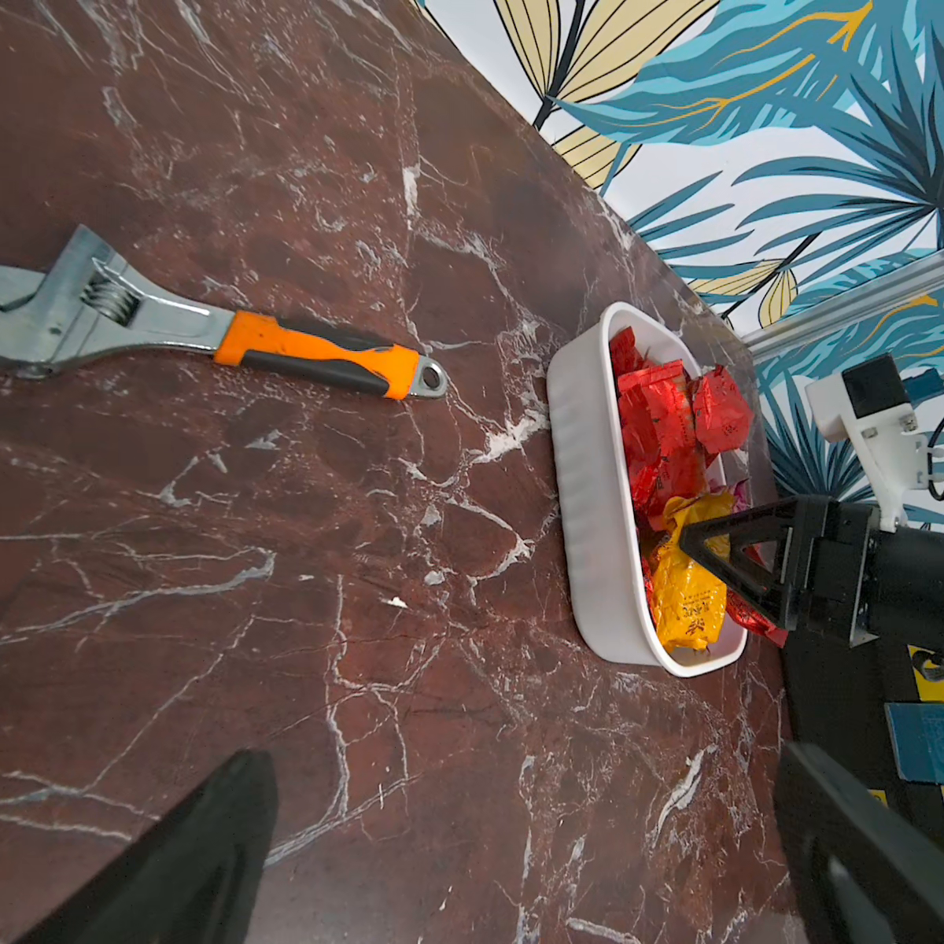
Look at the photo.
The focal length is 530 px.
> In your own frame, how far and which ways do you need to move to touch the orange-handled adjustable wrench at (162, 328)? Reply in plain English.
The end effector reaches the orange-handled adjustable wrench at (162, 328) with its fingertips after moving 14.1 centimeters left, 4.1 centimeters up and 14.5 centimeters forward.
